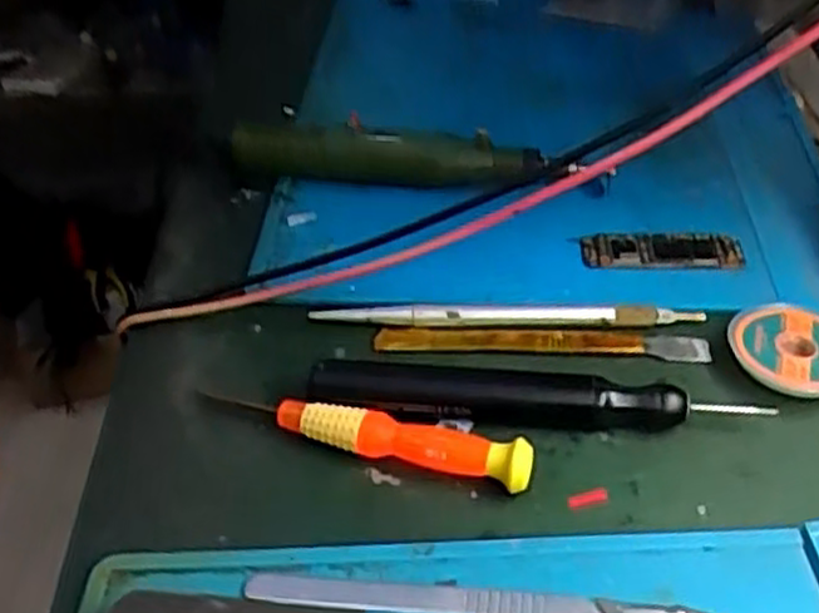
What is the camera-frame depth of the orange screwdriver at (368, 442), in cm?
28.7
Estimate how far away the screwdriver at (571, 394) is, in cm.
29.6
